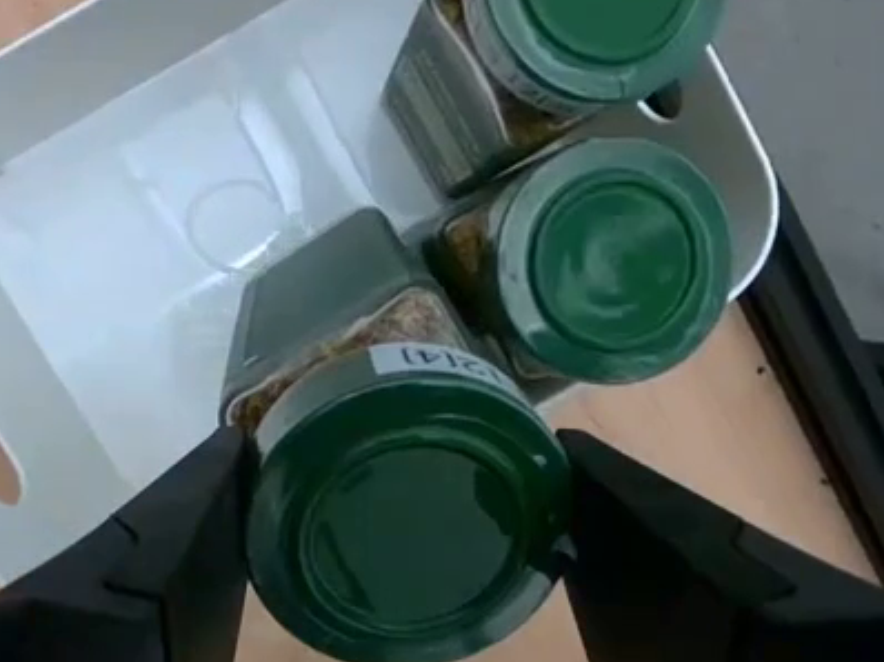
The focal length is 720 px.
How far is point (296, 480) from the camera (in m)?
0.09
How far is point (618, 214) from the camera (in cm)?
12.9
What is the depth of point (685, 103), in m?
0.17
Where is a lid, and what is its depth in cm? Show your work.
Pixel: (611, 245)
Edge pixels: (614, 141), (614, 380)
Size in the image = 380 - 141 = 239 px
Physical size ≈ 4.3 cm
Depth = focal length · physical size / size in the image = 720 · 4.3 / 239 = 13.0 cm
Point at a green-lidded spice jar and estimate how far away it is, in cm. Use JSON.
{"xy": [567, 21], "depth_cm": 12.7}
